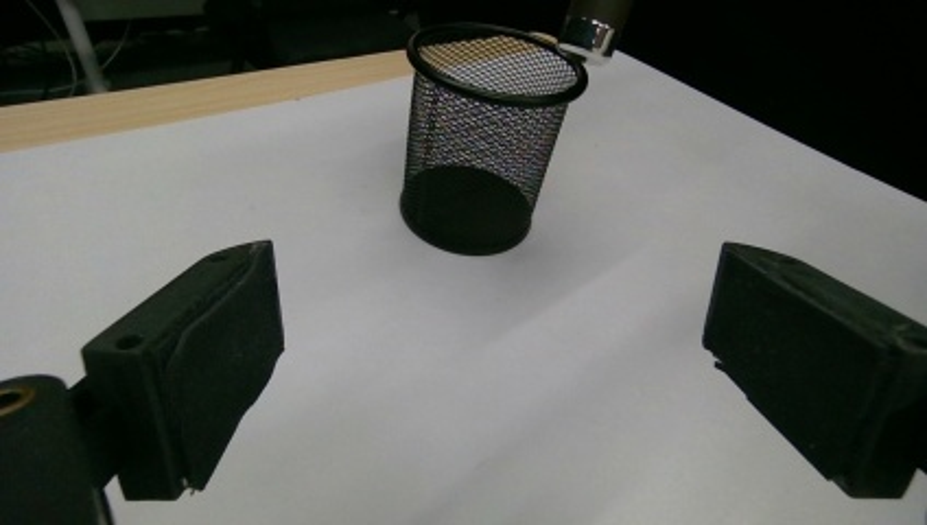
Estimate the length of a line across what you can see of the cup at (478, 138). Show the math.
Actual span ≈ 7.5 cm
Edges: (408, 136), (554, 142)
Span in pixels = √((554 − 408)² + (142 − 136)²) = 146 px
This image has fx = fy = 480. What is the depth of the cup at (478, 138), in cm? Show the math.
Depth = focal length × actual span / span in pixels = 480 × 7.5 / 146 = 24.7 cm
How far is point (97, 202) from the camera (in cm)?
25.8
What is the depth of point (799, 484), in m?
0.206
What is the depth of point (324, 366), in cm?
21.0
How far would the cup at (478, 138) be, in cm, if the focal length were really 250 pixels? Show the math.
Depth = focal length × actual span / span in pixels = 250 × 7.5 / 146 = 12.8 cm
